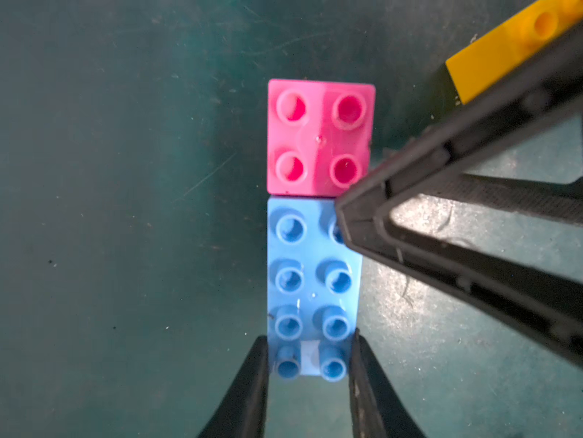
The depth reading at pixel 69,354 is 160 mm.
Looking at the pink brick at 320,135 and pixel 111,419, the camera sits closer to the pink brick at 320,135.
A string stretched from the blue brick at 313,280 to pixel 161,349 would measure 123 mm.
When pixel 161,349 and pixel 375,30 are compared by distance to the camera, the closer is pixel 375,30.
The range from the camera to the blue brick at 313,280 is 86 mm.
